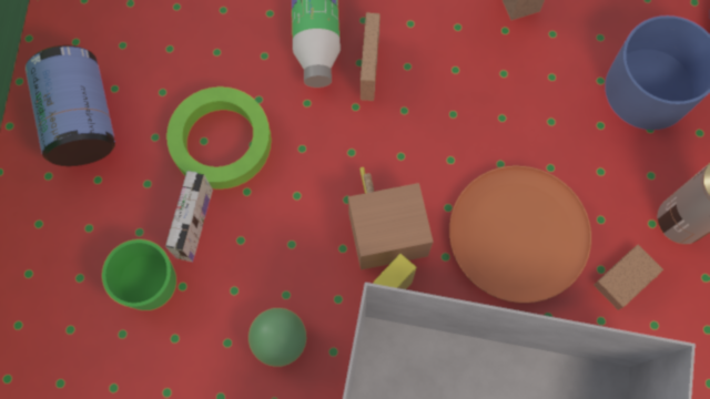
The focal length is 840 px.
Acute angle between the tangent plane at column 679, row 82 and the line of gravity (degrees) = 90
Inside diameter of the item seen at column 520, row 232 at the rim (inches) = 5.7
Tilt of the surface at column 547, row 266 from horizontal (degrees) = 0
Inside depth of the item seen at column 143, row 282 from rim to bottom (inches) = 1.6
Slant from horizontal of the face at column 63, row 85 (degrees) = 10
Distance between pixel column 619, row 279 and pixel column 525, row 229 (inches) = 4.2
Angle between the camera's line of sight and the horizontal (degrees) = 73
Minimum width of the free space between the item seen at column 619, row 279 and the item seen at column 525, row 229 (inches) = 0.7
